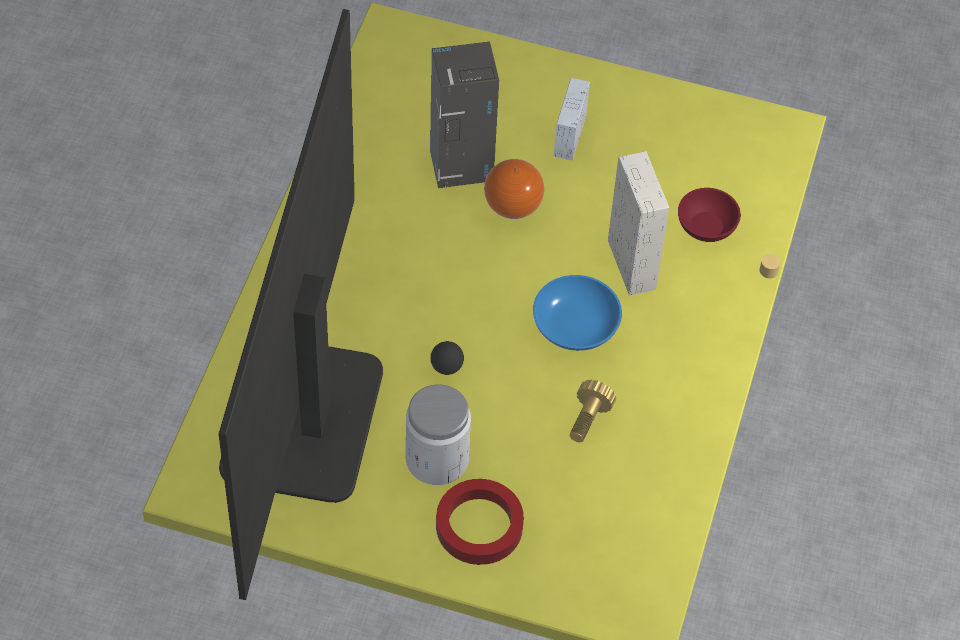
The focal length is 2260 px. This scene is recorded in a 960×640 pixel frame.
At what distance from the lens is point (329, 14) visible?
4.196 m

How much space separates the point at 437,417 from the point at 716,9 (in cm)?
175.1

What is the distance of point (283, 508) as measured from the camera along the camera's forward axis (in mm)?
2764

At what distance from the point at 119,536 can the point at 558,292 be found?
991 millimetres

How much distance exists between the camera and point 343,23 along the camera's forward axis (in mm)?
2624

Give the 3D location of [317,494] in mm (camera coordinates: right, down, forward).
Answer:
(-199, 213, 2765)

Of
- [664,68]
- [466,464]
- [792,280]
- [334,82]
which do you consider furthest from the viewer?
[664,68]

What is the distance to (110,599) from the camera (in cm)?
350.3

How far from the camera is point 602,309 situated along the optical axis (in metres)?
2.935

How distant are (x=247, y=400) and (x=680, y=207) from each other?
0.828 meters

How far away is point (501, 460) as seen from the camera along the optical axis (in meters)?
2.811

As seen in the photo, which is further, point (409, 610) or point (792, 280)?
point (792, 280)

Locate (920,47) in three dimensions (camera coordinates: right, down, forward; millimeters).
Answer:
(816, -505, 4193)

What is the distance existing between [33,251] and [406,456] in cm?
131.2

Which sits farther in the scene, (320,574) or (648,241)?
(320,574)

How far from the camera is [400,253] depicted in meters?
2.986

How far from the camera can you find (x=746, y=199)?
3053mm
